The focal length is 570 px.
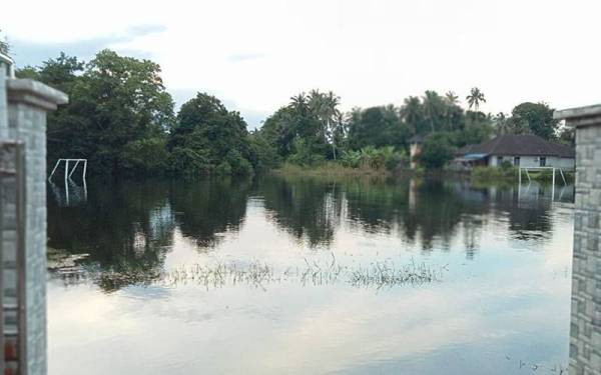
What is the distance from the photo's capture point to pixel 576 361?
644cm

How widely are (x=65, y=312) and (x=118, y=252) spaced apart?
6.21 meters

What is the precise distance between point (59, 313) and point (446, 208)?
2435cm

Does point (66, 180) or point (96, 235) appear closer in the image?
point (96, 235)

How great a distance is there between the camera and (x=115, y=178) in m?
54.6

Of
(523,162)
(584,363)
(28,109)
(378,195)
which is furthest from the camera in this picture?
(523,162)

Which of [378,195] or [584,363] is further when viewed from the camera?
[378,195]

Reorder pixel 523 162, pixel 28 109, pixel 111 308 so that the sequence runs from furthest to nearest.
pixel 523 162 → pixel 111 308 → pixel 28 109

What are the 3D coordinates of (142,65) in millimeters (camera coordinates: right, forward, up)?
(-14848, 53438, 11501)

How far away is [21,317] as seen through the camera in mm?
5168

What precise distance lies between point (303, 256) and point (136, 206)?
50.7ft

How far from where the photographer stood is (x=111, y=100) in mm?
51812

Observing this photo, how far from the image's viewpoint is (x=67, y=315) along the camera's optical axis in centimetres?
1167

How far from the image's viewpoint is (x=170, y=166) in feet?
202

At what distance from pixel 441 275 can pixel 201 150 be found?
50973 millimetres

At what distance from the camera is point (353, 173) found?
72250 millimetres

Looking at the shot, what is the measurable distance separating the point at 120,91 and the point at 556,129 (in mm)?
50372

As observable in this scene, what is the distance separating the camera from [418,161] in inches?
2694

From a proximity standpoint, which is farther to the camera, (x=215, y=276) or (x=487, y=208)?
(x=487, y=208)

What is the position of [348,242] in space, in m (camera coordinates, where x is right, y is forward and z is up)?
(1.76, 20.95, -2.03)

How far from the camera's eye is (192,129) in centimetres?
6569

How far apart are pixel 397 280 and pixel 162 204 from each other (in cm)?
2001

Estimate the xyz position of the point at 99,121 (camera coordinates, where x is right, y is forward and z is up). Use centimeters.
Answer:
(-1888, 5338, 621)
